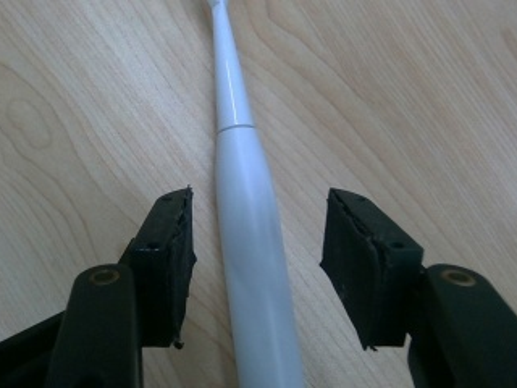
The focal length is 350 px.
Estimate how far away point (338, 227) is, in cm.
8.9
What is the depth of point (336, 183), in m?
0.164
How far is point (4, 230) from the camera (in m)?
0.142
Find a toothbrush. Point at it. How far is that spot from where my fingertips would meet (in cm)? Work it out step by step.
Where the fingertips would meet: pixel (258, 214), depth ≈ 11.2 cm
Toothbrush: pixel (262, 320), depth ≈ 11.5 cm
Forward = object depth - fingertip depth = 11.5 - 11.2 = 0.3 cm
Right of the fingertips ≈ 0.2 cm
Down from the fingertips ≈ 3.5 cm
Straight-line distance = sqrt(forward^2 + right^2 + down^2) = sqrt(0.3^2 + 0.2^2 + 3.5^2) = 3.5 cm
